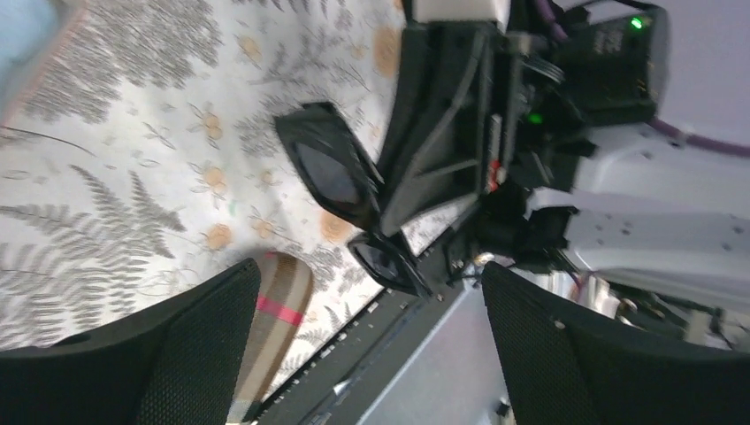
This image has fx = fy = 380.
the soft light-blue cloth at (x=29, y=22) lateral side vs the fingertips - Left.
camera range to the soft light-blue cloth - 6.9 inches.
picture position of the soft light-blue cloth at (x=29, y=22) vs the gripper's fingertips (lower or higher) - Higher.
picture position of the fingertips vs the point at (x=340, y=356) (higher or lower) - Higher.
